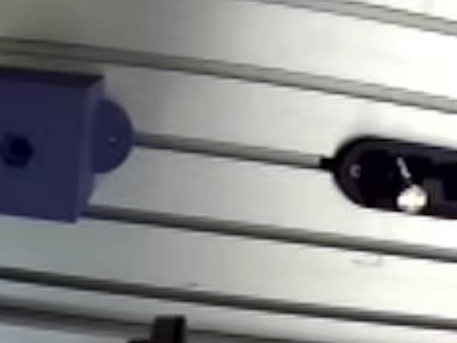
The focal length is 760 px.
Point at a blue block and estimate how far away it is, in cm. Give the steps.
Position in the image: (40, 130)
Edges: (33, 216), (46, 74)
Size in pixels = sqrt((46 - 33)**2 + (216 - 74)**2) = 143 px
True size ~ 7.8 cm
Depth = focal length * true size / size in pixels = 760 * 7.8 / 143 = 41.5 cm
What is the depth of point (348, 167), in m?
0.47
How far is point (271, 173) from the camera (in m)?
0.48
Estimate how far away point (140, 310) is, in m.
0.50
